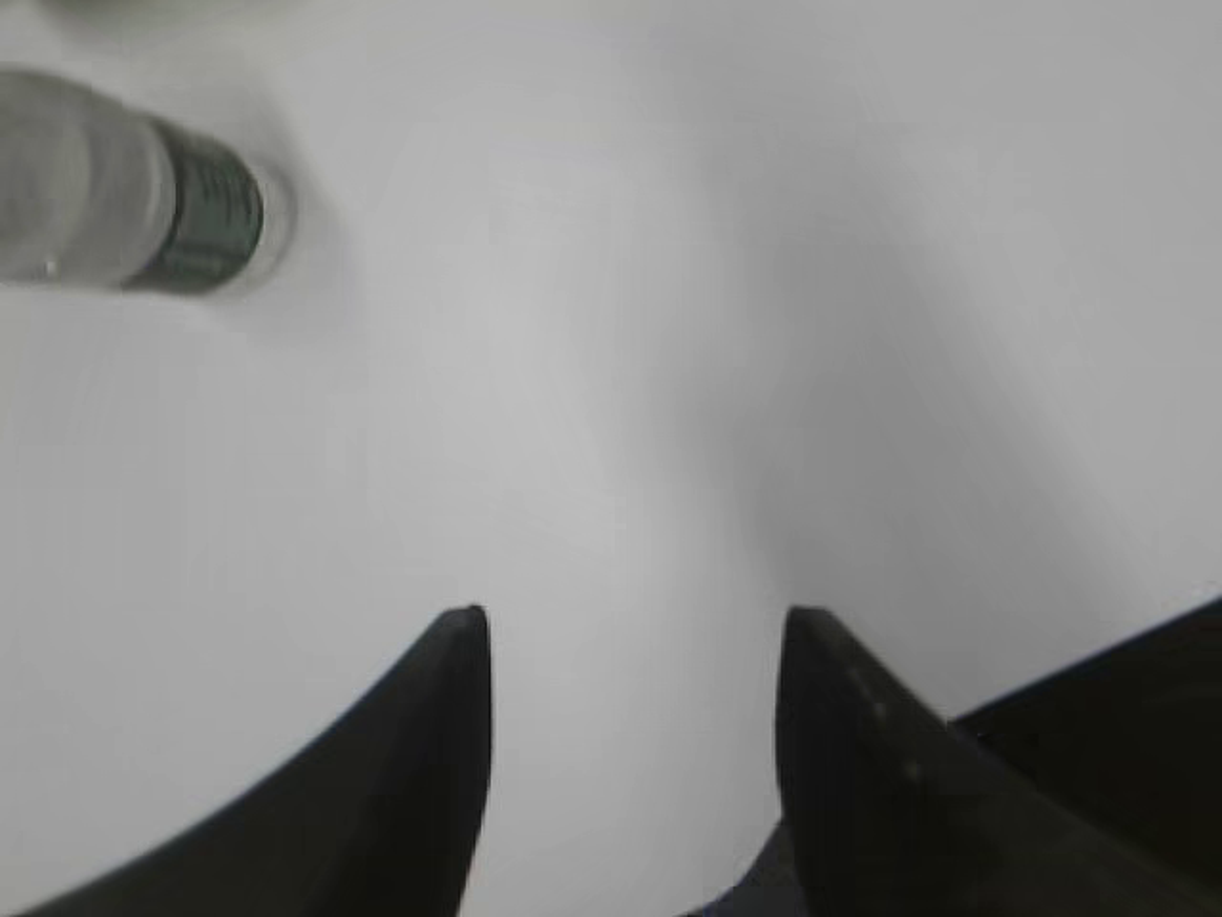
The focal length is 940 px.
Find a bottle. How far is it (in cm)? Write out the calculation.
Location: (121, 199)
Opposite edges: (134, 289), (149, 116)
Size in pixels = √((149 - 134)² + (289 - 116)²) = 174 px
Physical size ≈ 4.9 cm
Depth = focal length · physical size / size in pixels = 940 · 4.9 / 174 = 26.5 cm
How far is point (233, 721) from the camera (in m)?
0.357
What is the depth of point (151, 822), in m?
0.364
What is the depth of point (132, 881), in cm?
6.4
